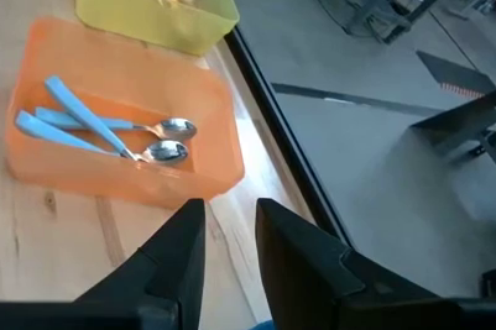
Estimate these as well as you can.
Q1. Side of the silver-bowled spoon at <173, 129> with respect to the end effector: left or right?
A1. left

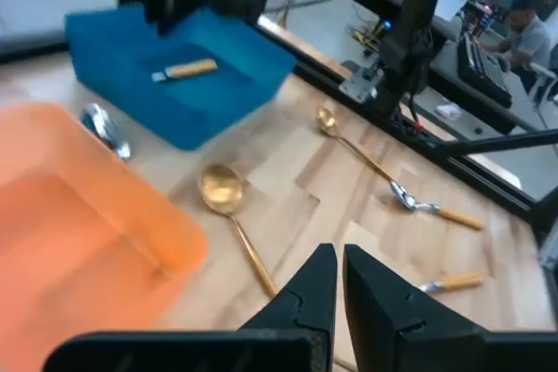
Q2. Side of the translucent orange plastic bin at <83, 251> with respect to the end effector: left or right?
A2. left

